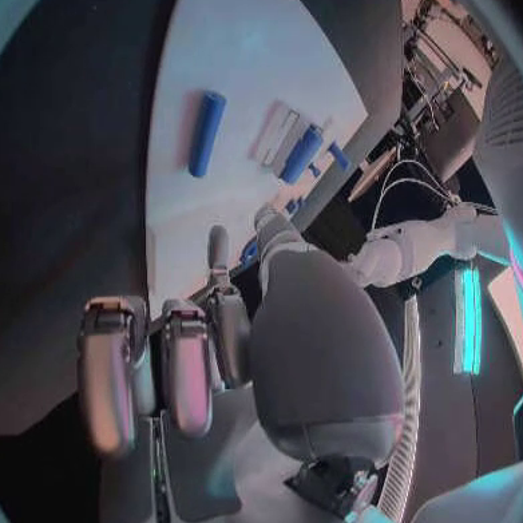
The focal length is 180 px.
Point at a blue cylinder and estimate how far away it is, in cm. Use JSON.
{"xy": [213, 105], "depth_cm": 8.2}
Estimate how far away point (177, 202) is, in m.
0.146
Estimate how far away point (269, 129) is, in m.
0.147
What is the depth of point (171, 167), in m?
0.114
